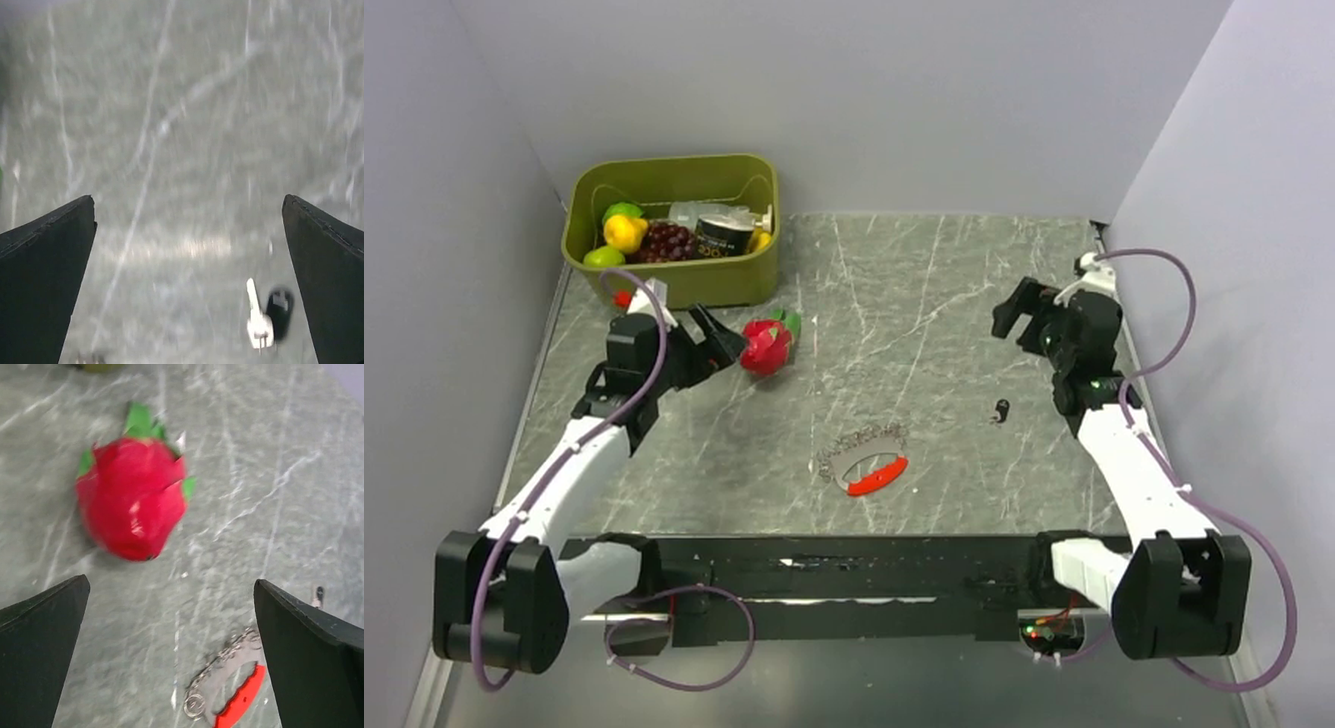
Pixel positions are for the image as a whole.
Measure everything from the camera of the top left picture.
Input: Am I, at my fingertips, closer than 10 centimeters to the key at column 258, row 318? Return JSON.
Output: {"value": false}
